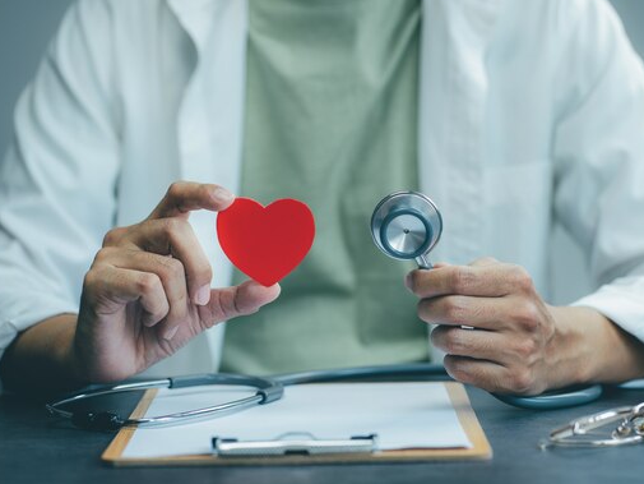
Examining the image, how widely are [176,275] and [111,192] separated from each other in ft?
2.36

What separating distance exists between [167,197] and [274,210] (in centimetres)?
12

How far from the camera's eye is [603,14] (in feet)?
5.51

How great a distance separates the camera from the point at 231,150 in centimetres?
167

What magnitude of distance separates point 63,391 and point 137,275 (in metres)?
0.28

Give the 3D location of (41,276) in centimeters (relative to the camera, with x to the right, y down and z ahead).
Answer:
(-44, 5, 151)

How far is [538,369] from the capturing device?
1.05 metres

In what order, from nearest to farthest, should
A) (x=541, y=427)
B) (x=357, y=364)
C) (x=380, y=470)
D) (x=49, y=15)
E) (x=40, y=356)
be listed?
(x=380, y=470)
(x=541, y=427)
(x=40, y=356)
(x=357, y=364)
(x=49, y=15)

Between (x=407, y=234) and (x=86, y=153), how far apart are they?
895 millimetres

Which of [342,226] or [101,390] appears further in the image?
[342,226]

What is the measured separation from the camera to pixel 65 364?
3.88 ft

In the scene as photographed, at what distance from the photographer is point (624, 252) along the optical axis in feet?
4.95

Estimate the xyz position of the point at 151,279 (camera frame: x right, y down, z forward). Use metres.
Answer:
(-0.18, 0.04, 1.01)

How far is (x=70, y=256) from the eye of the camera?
5.18ft

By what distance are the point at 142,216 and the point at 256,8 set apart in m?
0.43

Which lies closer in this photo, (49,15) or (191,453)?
(191,453)

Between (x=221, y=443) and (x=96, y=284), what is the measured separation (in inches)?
11.8

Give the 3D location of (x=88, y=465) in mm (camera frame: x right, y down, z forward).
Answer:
(-200, 191, 822)

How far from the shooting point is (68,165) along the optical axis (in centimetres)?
165

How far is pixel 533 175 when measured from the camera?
167cm

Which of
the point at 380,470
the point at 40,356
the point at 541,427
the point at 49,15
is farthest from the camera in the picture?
the point at 49,15

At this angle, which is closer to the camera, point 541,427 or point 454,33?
point 541,427

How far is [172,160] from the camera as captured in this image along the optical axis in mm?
1691
